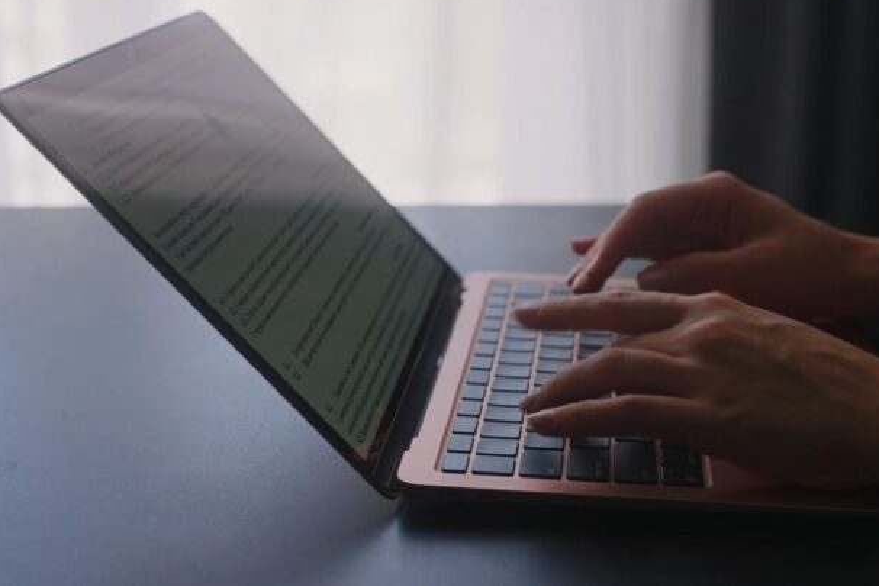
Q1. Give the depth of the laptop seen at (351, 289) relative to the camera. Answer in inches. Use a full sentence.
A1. The laptop seen at (351, 289) has a depth from the camera of 26.9in.

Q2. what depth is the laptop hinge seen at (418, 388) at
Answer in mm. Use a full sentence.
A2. Looking through the camera, the laptop hinge seen at (418, 388) is about 671mm away.

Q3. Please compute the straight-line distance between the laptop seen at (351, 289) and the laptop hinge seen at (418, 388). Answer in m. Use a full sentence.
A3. In the real scene, the laptop seen at (351, 289) and the laptop hinge seen at (418, 388) are separated by 0.051m, point to point.

